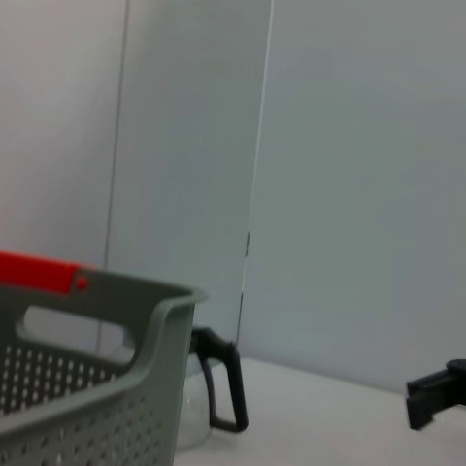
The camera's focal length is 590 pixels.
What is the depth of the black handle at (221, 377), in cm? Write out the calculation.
Actual size ≈ 10.8 cm
Opposite edges: (210, 329), (234, 432)
Size in pixels = √((234 − 210)² + (432 − 329)²) = 106 px
Distance = focal length × actual size ÷ size in pixels = 590 × 10.8 ÷ 106 = 60.1 cm
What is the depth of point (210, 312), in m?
0.900
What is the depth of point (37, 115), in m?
0.549
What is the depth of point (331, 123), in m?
0.929
